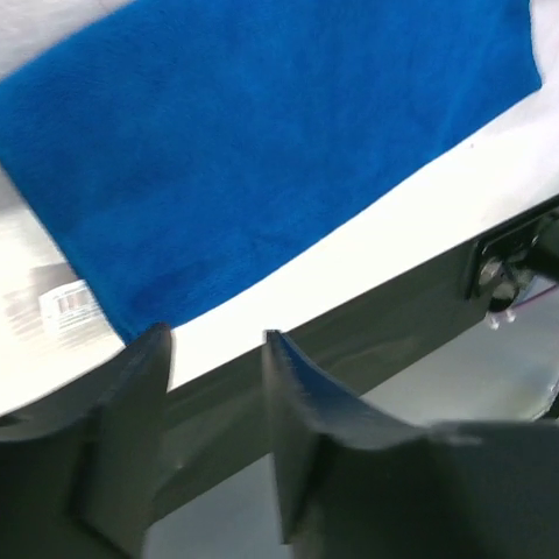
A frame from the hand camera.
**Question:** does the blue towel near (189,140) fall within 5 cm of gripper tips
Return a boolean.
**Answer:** False

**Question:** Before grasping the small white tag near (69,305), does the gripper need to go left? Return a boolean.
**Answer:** True

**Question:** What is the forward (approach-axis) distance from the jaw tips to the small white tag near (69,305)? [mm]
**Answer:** 54

